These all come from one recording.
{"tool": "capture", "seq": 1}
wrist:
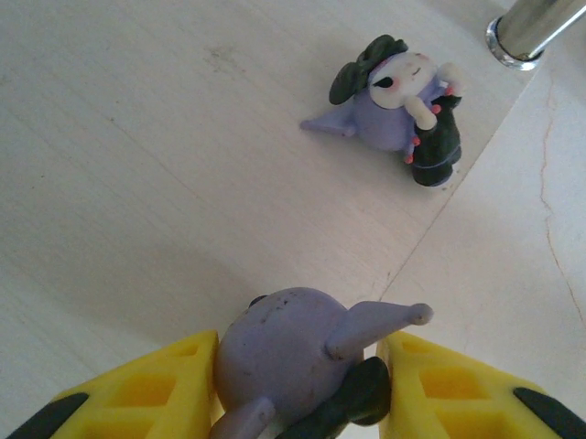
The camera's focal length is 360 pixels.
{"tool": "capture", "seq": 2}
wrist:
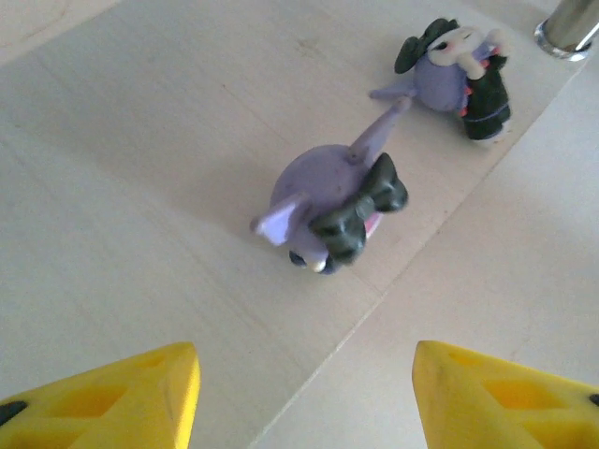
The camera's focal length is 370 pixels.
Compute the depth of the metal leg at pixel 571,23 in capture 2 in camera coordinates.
Somewhere near 188 millimetres.
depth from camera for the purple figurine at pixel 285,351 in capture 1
Its depth is about 75 millimetres.
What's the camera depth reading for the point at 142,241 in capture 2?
145 millimetres from the camera.
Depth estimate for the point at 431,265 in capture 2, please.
Maybe 218 millimetres.
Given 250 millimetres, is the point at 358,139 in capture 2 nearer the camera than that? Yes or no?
Yes.
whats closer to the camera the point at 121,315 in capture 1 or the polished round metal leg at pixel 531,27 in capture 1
The point at 121,315 in capture 1, I think.
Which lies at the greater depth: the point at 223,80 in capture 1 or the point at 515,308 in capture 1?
I think the point at 515,308 in capture 1.
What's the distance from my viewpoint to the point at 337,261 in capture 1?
Roughly 135 millimetres.
